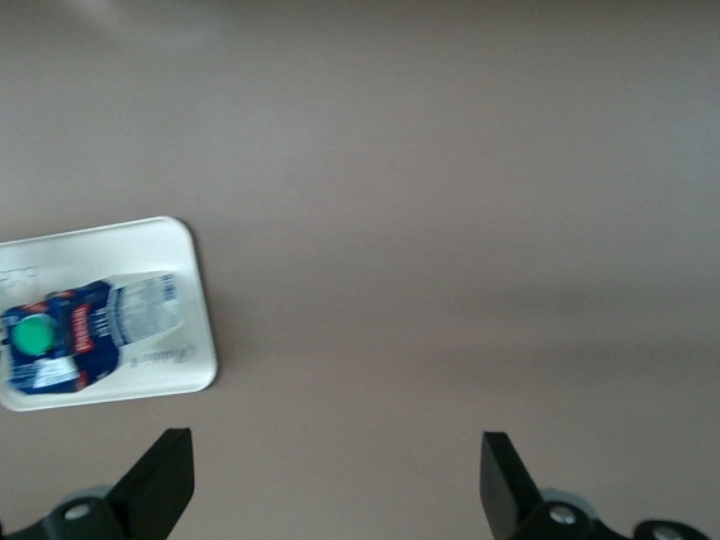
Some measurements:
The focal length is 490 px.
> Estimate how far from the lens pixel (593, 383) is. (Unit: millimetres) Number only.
559
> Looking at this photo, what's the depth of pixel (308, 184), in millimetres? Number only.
573
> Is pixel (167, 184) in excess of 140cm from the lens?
No
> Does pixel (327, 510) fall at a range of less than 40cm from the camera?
No
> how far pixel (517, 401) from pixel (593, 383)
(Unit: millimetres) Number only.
89
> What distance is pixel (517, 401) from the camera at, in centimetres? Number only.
57.4
